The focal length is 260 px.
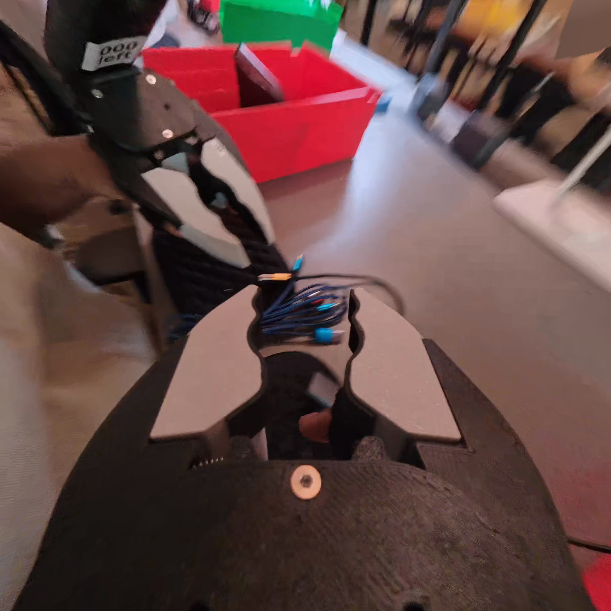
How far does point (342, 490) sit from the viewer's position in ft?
0.160

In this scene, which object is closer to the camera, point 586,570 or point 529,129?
point 586,570

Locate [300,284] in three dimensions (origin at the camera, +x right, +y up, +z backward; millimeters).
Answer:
(-6, 24, -295)

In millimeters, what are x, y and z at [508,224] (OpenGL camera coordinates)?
(321, 129, -406)

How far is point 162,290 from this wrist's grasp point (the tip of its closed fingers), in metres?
0.196

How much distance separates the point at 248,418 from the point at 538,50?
6.962ft

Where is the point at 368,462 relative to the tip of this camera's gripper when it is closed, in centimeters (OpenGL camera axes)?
(1.3, -4.1, 9.1)

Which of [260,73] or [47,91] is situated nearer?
[260,73]

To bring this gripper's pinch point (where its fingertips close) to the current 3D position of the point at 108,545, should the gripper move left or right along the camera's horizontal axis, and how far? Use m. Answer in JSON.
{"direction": "left", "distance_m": 0.032}

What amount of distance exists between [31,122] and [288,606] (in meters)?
2.684

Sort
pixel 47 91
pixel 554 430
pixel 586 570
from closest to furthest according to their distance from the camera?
pixel 586 570 < pixel 554 430 < pixel 47 91

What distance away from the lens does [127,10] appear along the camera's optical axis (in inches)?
4.95

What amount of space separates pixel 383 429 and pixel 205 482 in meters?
0.042

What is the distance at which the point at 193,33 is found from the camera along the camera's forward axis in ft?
2.434

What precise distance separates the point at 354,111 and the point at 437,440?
45.5cm

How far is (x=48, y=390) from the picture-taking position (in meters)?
0.175

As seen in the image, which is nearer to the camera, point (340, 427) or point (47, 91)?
point (340, 427)

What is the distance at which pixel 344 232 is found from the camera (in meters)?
0.350

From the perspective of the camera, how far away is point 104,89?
0.168 meters

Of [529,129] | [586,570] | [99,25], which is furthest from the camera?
[529,129]

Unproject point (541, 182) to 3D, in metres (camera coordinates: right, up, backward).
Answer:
(0.447, 0.232, -0.486)

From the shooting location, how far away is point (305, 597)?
3.7 cm

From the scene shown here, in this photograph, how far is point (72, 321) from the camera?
0.719 feet

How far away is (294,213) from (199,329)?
0.988 feet

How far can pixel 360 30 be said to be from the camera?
11.679ft

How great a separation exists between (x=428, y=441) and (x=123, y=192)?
0.733ft

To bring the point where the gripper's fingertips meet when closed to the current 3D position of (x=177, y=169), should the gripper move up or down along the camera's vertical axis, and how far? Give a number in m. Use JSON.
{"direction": "up", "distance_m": 0.091}
